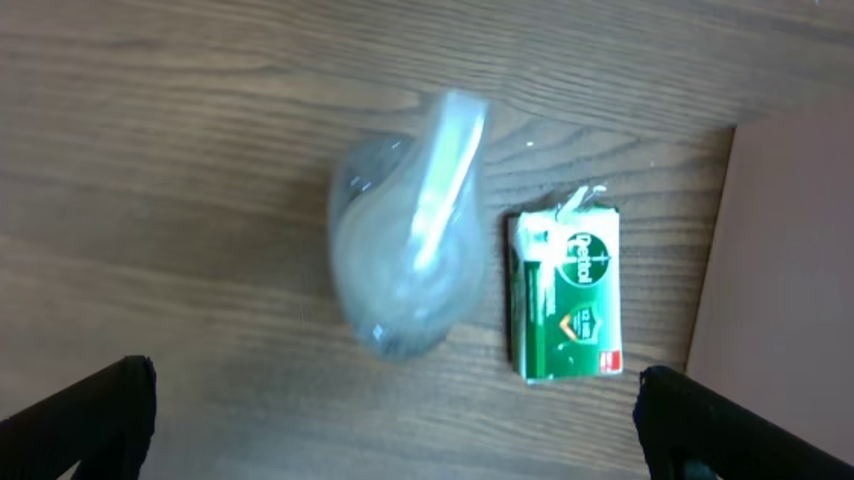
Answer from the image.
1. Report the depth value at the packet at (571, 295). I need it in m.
0.25m.
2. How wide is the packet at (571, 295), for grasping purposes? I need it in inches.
2in.
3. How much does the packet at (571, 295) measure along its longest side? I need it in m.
0.09m.
